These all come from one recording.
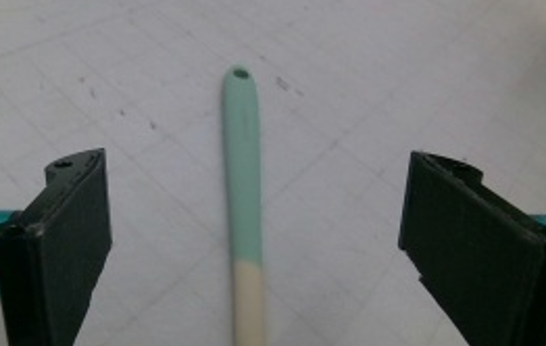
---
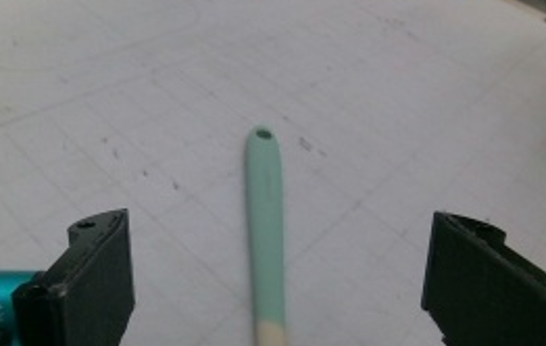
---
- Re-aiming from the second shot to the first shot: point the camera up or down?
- down
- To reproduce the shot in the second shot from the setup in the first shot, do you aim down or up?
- up
